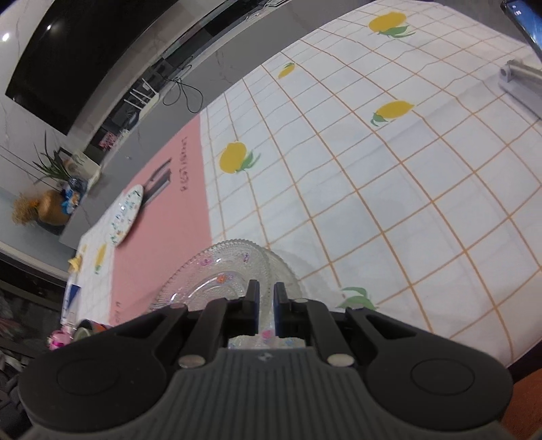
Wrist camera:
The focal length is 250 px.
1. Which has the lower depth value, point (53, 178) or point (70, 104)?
point (70, 104)
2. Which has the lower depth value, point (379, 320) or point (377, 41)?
point (379, 320)
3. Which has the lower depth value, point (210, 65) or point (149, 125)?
point (210, 65)
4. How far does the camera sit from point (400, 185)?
190 mm
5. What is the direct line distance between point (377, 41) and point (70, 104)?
1796 mm
